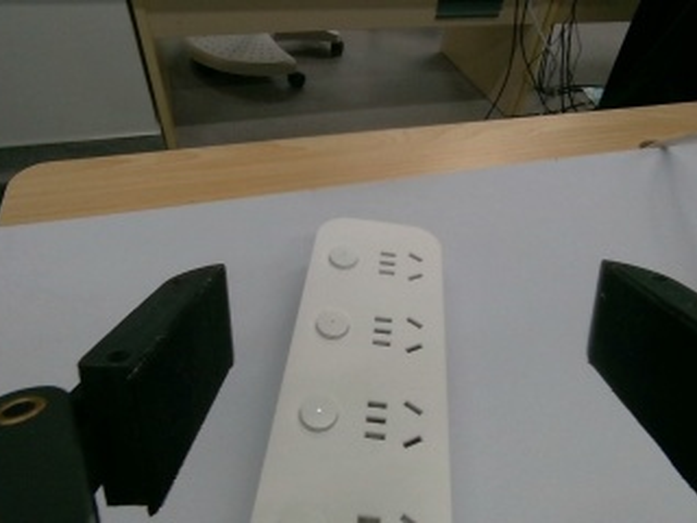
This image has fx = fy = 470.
Work out how far point (532, 140) is from point (534, 190). I need it in meters. Digits only.
Answer:
0.111
Is point (247, 55) less than 0.9 m away from where the picture was taken? (yes/no)
Answer:
No
Is point (64, 269) at less than 0.63 m from the camera? (yes/no)
Answer:
Yes
Point (64, 269) from point (116, 497), distance? I need it in meters. Digits only.
Answer:
0.231
point (116, 497) further than 0.03 m from cam
(yes/no)
Answer:
Yes
